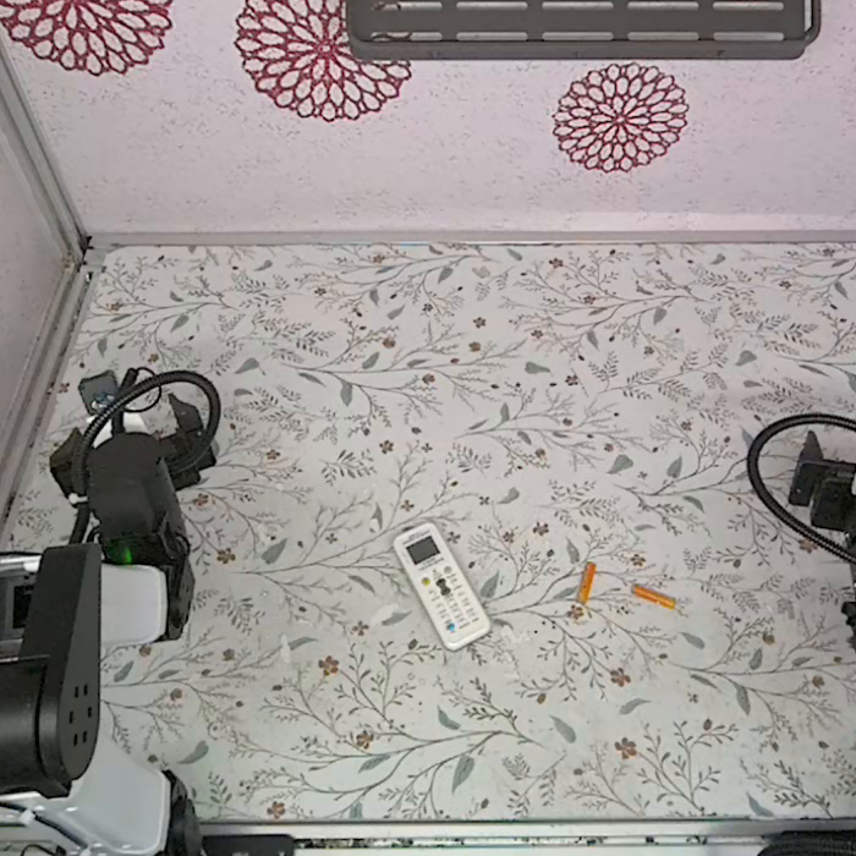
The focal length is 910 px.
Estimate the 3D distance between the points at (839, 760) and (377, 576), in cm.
46.0
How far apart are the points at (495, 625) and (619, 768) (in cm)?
16.8
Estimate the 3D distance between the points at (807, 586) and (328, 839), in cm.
51.8
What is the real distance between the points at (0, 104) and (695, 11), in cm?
80.0
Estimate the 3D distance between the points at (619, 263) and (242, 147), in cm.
51.3
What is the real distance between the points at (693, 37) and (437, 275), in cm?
44.0
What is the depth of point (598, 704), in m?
0.853
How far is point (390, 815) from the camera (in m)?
0.794
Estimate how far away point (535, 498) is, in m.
0.994
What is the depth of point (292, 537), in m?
0.961
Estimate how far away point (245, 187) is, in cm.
121.2
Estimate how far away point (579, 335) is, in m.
1.135
